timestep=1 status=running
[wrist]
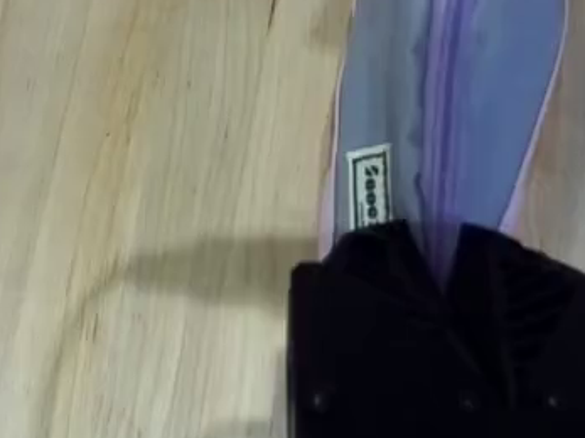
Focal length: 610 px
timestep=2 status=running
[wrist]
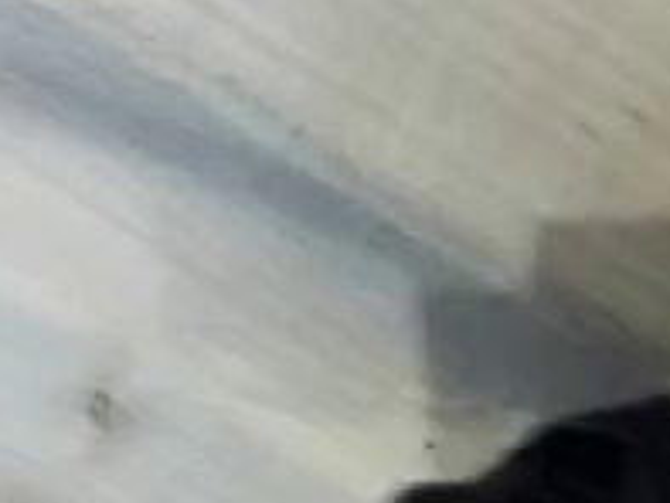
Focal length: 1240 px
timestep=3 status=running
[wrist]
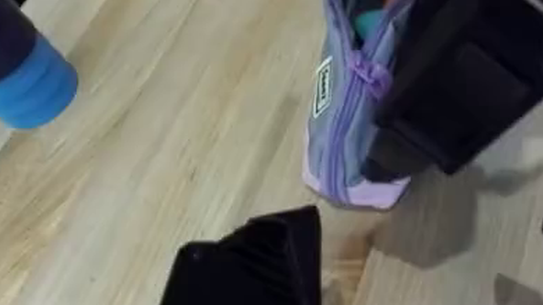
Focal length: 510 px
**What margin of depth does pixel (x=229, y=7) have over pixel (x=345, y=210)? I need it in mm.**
approx. 125 millimeters

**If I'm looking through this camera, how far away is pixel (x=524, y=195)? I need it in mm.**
approx. 321 millimeters

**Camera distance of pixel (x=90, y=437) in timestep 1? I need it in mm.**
approx. 271 millimeters

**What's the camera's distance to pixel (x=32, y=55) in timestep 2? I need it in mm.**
approx. 186 millimeters

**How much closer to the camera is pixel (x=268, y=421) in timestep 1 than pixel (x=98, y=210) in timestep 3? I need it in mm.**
125 millimeters

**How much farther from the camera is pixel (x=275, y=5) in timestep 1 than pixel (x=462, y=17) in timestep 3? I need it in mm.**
128 millimeters

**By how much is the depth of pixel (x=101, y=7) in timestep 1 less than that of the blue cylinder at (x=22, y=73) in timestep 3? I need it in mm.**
110 millimeters

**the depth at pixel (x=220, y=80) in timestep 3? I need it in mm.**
approx. 430 millimeters

